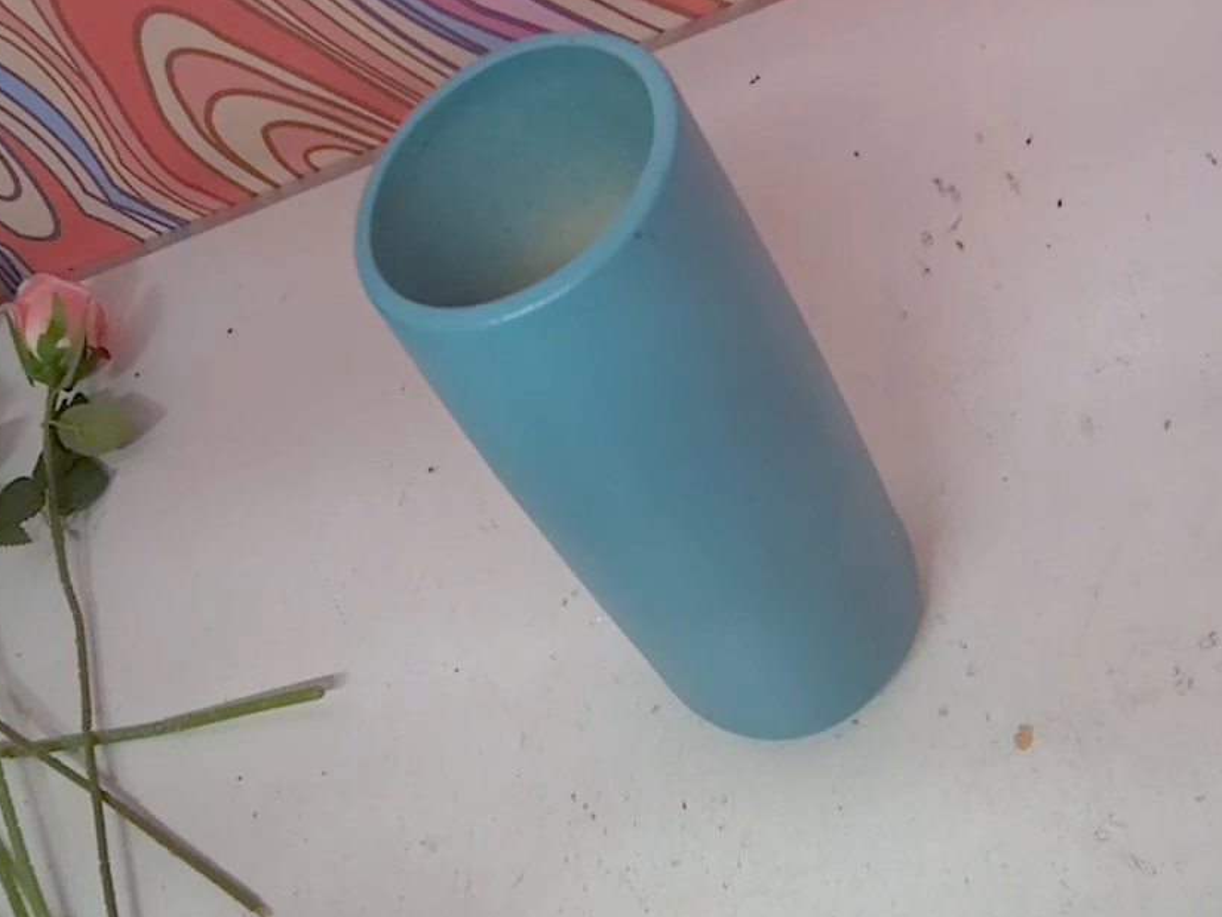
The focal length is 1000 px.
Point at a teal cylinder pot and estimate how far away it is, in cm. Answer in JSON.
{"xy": [574, 285], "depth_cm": 17.9}
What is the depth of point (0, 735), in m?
0.515
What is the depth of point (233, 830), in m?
0.433
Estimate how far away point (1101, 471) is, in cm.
35.6
